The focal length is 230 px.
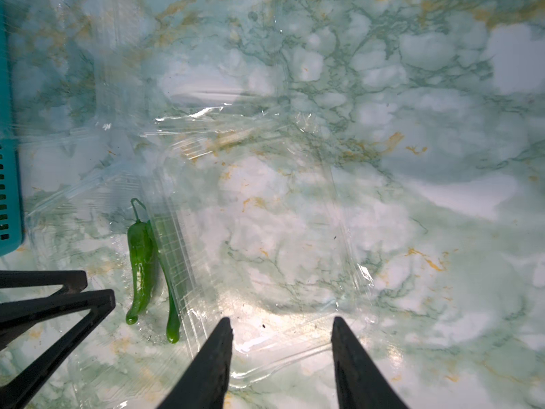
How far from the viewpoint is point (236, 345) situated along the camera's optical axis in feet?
0.69

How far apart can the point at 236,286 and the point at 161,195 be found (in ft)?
0.35

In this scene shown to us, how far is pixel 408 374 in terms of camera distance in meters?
0.18

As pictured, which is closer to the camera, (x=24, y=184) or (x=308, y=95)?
(x=308, y=95)

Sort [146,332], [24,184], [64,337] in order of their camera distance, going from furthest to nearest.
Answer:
[24,184] > [146,332] > [64,337]

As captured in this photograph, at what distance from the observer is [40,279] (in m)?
0.18

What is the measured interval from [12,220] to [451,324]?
0.44 metres

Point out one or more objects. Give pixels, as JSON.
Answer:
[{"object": "clear box", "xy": [289, 212]}]

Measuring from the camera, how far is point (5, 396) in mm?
124

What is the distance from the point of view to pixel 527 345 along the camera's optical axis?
0.521 ft

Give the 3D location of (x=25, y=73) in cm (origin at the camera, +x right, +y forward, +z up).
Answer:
(-27.9, 25.6, 13.7)

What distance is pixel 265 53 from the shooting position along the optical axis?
189mm

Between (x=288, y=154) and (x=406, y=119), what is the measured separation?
0.297 ft

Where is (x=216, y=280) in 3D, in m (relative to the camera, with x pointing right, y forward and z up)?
(-0.051, 0.211, -0.065)

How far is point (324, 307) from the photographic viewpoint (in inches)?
7.47

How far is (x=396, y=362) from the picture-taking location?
17.9 cm

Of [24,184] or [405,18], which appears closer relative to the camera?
[405,18]

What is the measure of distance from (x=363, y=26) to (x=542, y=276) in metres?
0.21
